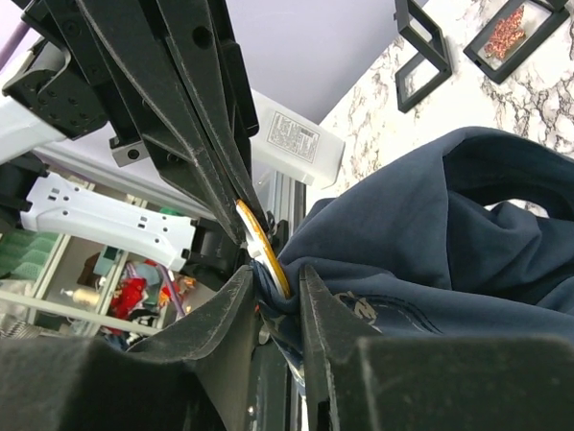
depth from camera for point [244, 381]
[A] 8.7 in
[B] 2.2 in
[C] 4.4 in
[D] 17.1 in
C
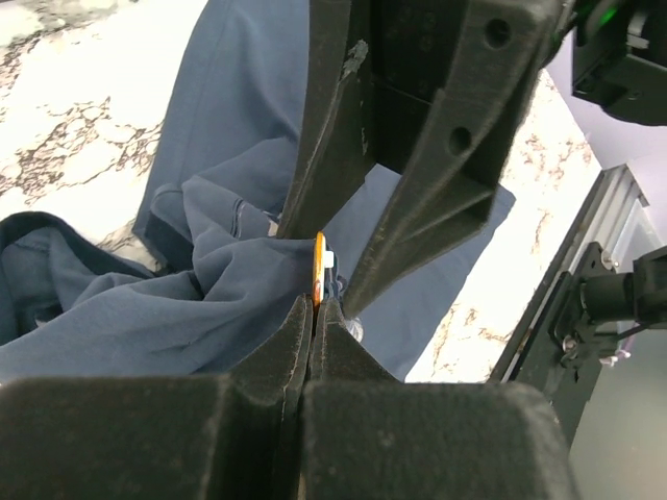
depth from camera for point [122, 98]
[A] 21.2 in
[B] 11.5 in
B
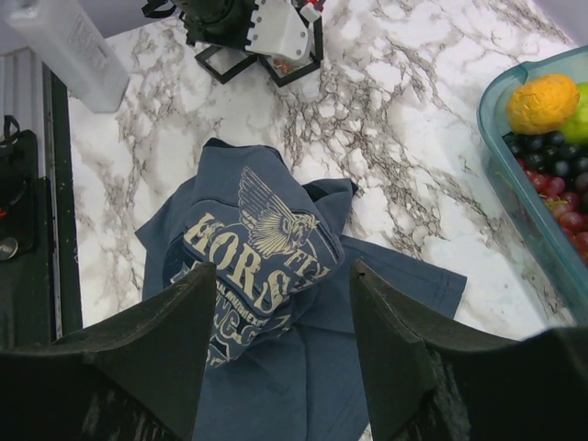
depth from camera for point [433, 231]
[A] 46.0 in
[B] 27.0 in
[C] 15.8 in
C
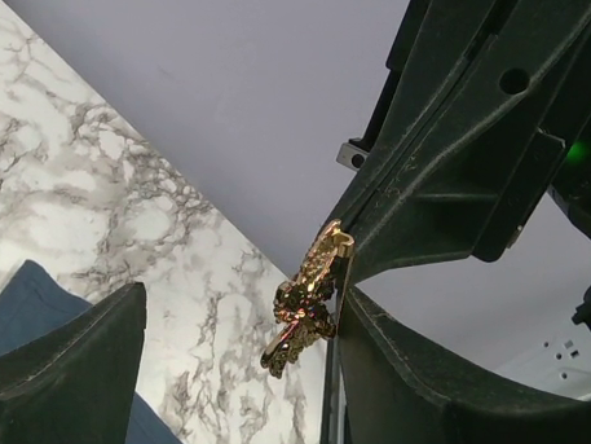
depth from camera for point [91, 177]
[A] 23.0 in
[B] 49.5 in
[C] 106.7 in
A
